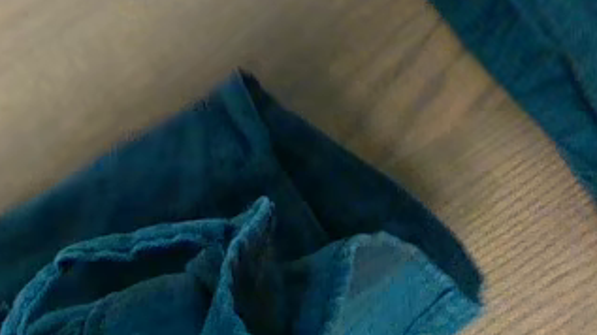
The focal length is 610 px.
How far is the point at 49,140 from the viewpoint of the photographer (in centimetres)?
38.1

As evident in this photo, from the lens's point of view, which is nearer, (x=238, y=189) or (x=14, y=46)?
(x=238, y=189)

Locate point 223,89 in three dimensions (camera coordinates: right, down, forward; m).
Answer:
(-0.045, -0.045, 0.356)

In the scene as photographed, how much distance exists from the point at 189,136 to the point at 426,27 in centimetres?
14.1

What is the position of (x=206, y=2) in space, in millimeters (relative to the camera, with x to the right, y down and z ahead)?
(-58, -101, 379)

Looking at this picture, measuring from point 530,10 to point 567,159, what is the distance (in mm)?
72

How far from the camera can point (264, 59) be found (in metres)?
0.362

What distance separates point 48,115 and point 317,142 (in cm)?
18.3

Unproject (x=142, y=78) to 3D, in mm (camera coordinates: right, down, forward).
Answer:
(-98, -56, 377)

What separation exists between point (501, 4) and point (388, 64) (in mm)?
61

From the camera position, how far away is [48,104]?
1.271ft

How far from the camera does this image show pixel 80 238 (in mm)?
348

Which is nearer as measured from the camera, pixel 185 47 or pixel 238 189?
pixel 238 189

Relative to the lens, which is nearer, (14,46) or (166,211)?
(166,211)

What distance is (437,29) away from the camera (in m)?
0.344

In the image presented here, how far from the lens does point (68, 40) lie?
395mm

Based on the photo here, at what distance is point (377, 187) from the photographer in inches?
12.51

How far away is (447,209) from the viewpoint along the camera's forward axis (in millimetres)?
321

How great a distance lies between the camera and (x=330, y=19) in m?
0.359

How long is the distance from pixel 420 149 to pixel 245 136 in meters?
0.092

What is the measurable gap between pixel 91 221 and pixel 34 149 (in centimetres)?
7.4
